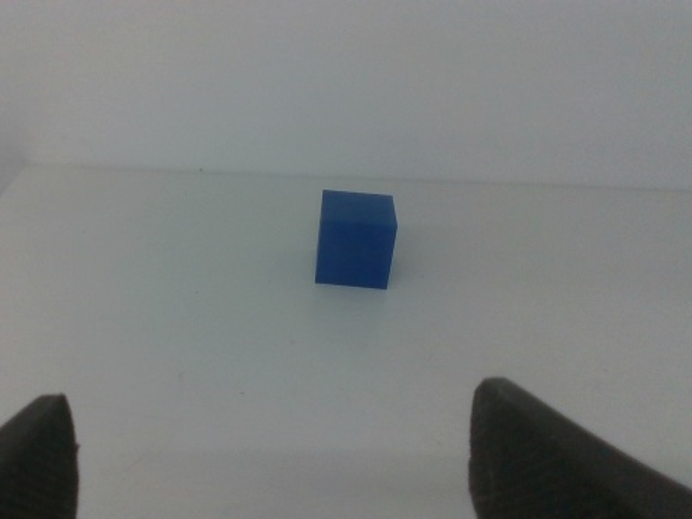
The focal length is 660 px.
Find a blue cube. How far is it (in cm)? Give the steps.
Position in the image: (358, 215)
Edges: (352, 286), (361, 194)
Size in pixels = √((361 − 352)² + (286 − 194)²) = 92 px
Physical size ≈ 6.6 cm
Distance from the camera = focal length × physical size ÷ size in pixels = 660 × 6.6 ÷ 92 = 47.3 cm
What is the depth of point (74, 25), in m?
0.575
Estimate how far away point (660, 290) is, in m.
0.479
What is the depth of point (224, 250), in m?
0.513
